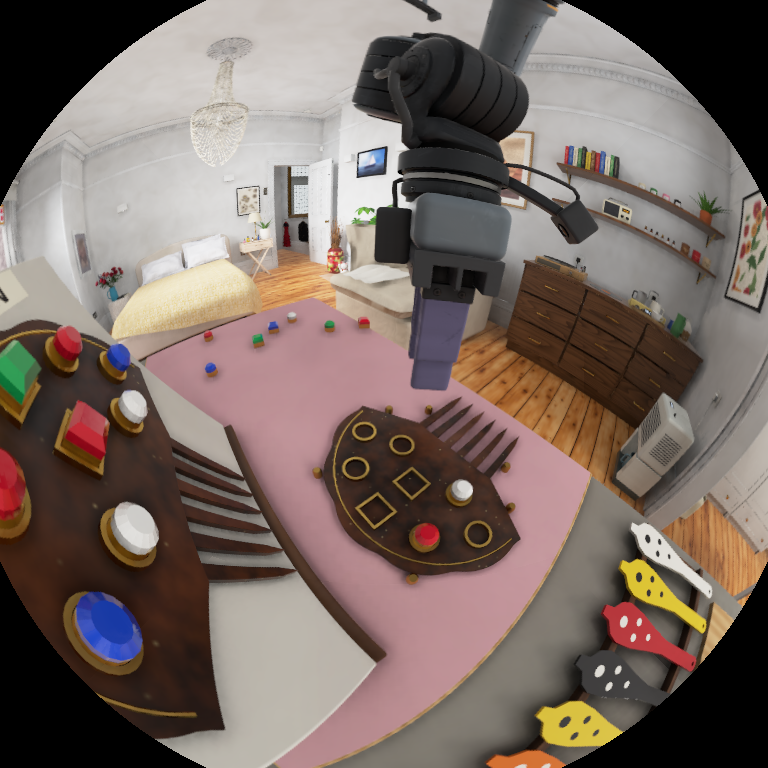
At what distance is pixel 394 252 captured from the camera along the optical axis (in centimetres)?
14.0

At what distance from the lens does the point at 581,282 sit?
1.347m

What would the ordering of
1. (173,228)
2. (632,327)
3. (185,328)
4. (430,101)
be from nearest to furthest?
(430,101) < (632,327) < (185,328) < (173,228)

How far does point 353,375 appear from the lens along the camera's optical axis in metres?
0.308

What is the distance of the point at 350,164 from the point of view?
8.877 ft

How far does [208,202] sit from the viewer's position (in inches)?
104.50

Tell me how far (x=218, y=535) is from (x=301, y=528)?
0.256 feet

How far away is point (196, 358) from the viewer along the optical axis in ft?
1.061

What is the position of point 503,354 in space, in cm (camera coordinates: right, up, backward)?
(103.4, 25.5, -203.3)

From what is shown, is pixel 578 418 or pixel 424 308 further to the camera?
pixel 578 418

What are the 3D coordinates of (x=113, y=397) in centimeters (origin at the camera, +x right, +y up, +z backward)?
(-13.7, -0.7, -7.7)

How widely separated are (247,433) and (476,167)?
0.278 m

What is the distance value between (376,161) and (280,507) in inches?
144.33

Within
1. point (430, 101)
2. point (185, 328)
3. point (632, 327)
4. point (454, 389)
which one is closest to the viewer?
point (430, 101)

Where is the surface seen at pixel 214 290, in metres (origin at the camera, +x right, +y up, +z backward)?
(-1.601, 0.883, -1.926)

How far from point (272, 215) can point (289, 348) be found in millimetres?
4704

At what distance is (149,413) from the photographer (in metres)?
0.103

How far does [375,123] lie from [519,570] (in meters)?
3.993

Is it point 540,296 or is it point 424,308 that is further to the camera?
point 540,296

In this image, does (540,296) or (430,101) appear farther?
(540,296)

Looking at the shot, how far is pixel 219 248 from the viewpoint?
9.433 feet

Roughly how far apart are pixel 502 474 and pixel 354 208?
392.6 centimetres

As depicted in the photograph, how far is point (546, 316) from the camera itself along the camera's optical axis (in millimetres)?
1676
